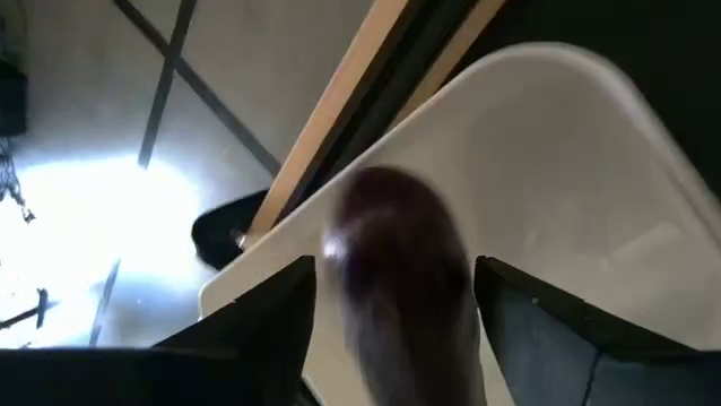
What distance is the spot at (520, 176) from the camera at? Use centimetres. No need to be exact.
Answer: It's roughly 16 centimetres from the lens.
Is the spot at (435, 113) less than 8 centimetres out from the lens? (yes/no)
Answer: No
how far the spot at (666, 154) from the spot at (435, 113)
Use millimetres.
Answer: About 89 millimetres apart.
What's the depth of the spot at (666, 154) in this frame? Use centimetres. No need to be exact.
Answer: 13 centimetres or so.
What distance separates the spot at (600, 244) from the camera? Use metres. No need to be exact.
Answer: It's roughly 0.15 metres from the lens.
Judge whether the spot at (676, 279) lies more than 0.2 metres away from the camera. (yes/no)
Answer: No
